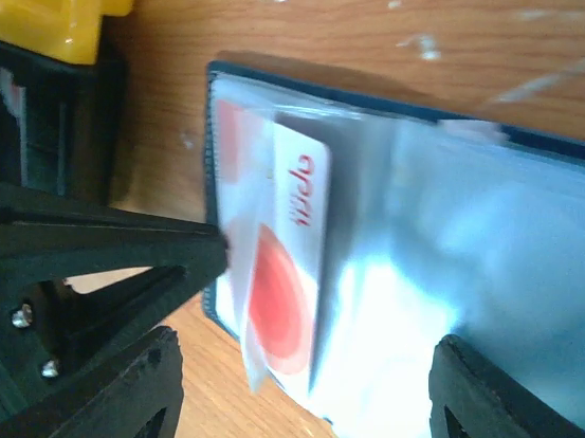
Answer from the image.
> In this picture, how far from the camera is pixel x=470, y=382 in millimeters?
72
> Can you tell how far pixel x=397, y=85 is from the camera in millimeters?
96
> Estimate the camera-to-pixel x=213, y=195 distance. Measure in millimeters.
156
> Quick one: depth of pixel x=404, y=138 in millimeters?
90
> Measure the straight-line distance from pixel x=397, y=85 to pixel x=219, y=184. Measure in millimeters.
74
